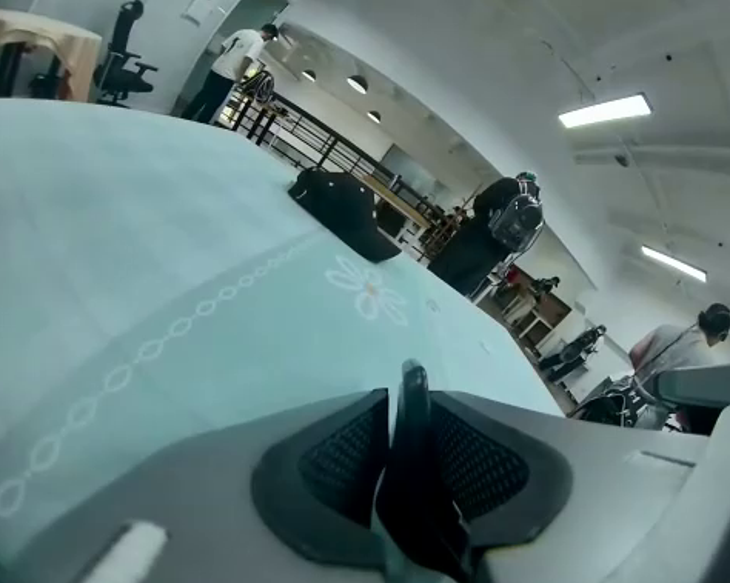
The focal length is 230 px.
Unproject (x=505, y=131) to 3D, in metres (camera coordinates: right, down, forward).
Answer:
(2.194, -2.627, 2.835)

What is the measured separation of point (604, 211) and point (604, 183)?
732mm

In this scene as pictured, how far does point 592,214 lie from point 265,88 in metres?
5.882

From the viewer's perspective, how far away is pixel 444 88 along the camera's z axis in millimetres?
2711

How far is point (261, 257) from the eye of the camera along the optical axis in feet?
0.934

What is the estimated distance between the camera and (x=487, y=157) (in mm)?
3083

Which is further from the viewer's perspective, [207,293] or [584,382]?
[584,382]

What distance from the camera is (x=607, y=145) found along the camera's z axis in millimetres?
1908

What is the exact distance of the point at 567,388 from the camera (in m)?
3.615

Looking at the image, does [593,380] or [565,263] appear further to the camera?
[565,263]

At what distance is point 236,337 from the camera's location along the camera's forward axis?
186 millimetres

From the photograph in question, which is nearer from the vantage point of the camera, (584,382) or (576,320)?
(584,382)

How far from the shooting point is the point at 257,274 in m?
0.259

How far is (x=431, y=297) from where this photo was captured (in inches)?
22.49

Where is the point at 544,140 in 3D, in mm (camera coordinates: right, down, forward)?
(2945, -2590, 2748)

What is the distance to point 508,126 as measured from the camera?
2787mm

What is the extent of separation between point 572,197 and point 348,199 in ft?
15.894

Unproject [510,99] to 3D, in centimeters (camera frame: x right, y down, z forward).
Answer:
(221.3, -313.3, 257.0)

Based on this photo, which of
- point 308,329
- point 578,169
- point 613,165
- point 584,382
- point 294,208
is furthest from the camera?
point 584,382

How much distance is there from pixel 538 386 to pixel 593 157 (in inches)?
172.88

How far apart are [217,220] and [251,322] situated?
0.542 ft

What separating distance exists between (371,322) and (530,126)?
452.5 cm

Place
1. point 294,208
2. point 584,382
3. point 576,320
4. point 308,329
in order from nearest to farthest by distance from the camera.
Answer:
point 308,329 < point 294,208 < point 584,382 < point 576,320
